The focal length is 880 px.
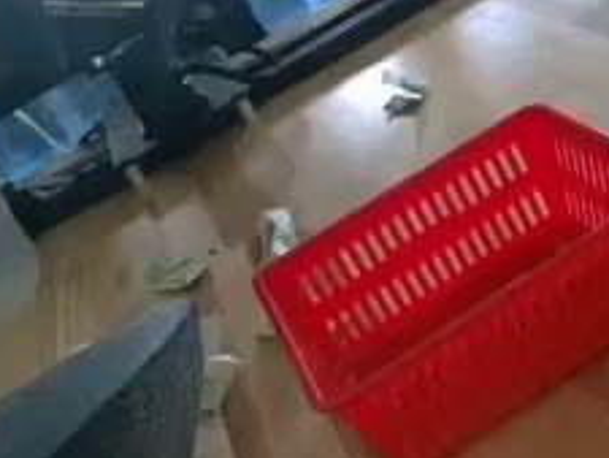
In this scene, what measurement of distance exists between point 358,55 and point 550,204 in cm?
36.4

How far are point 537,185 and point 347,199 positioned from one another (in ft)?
0.51

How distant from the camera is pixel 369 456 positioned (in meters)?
0.34

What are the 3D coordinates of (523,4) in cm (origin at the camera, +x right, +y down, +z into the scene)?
(16.7, -17.1, 65.0)

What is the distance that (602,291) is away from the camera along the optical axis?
306 mm

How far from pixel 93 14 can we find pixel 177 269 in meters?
0.18

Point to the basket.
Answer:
(483, 280)

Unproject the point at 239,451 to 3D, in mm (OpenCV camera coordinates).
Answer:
(-27, 95, 387)

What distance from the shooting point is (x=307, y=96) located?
2.321ft

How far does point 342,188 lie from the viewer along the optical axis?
0.54 metres

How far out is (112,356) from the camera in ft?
0.30

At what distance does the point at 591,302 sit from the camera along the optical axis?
0.31 m

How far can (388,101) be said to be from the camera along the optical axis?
0.62m

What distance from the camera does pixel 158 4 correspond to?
59.6 cm
